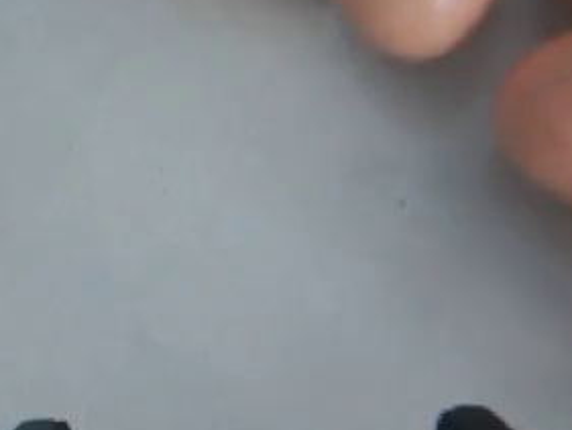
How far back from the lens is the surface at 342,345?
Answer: I'd estimate 24.6 cm.
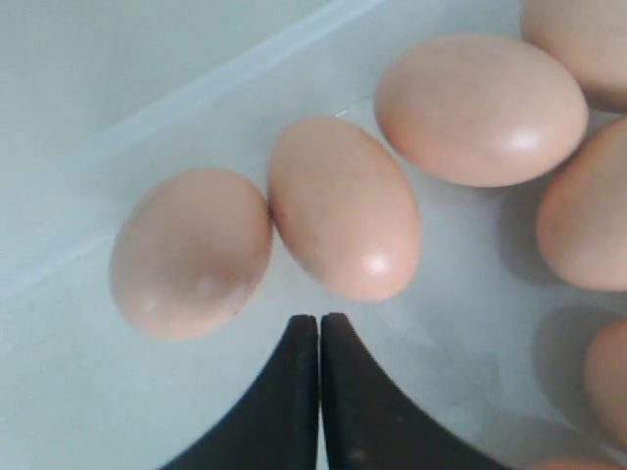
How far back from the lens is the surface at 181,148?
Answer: I'd estimate 17.9 cm.
